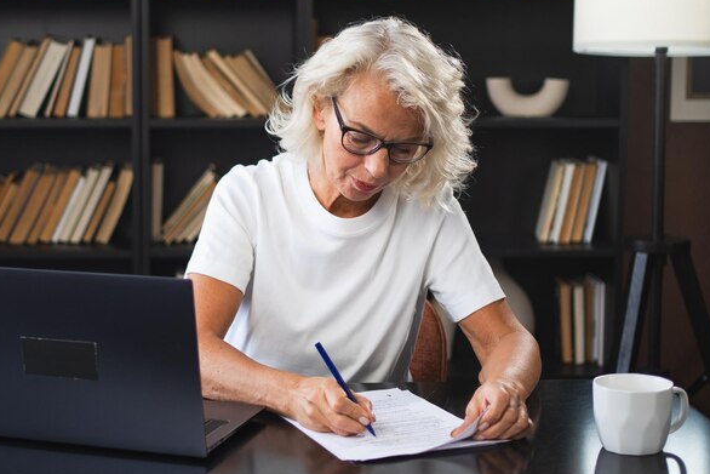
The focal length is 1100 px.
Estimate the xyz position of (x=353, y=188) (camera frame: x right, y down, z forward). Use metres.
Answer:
(0.00, -0.08, 1.92)

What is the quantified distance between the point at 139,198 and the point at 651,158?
1787 mm

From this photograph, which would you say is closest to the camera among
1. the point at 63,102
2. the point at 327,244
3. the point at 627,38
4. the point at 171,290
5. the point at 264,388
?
the point at 171,290

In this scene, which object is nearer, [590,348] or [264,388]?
[264,388]

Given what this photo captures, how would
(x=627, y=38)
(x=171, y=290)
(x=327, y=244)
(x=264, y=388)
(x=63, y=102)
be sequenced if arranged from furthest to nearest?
1. (x=63, y=102)
2. (x=627, y=38)
3. (x=327, y=244)
4. (x=264, y=388)
5. (x=171, y=290)

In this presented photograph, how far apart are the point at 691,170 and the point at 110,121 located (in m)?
2.04

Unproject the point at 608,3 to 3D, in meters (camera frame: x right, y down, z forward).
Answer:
(0.71, -0.65, 3.09)

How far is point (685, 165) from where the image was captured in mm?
3959

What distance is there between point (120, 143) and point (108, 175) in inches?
9.7

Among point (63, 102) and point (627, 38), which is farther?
point (63, 102)

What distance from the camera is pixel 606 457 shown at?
1.42m

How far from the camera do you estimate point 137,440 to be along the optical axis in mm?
1399

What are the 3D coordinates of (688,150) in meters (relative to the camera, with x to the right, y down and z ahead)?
(1.19, -0.31, 3.95)

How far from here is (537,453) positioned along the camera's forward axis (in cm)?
144

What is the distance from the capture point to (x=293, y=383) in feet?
5.20

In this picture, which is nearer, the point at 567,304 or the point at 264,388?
the point at 264,388

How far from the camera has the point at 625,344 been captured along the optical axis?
3.31m

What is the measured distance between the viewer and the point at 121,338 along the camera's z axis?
135 centimetres

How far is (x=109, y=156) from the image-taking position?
3850 millimetres

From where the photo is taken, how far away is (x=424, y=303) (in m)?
2.10

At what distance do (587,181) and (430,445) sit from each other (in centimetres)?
244

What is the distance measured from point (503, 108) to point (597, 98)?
0.41 meters

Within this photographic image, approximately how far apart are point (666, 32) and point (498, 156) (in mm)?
1025
